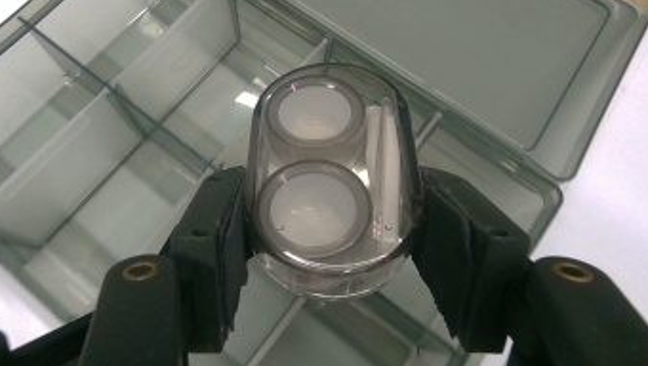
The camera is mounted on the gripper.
Prompt: Along the viewing direction, how far away is the surface at [174, 63]?
Response: 163 mm

Prompt: Which object lies further away from the lens, the surface at [263, 138] or the surface at [4, 96]?
Response: the surface at [4, 96]

Prompt: Any idea how far the surface at [370, 25] is from the surface at [427, 46]?
Response: 29 mm

Prompt: What depth would a depth sensor at the camera report for the surface at [370, 25]?
Response: 203 mm

Prompt: How far from the camera would you say the surface at [235, 48] is?
Response: 193 mm

Prompt: I need to know if the surface at [614, 239] is closer than 100 mm to the camera. Write 1 for yes and 0 for no.
Response: 0

Prompt: distance from camera to the surface at [427, 46]?
Response: 202 mm

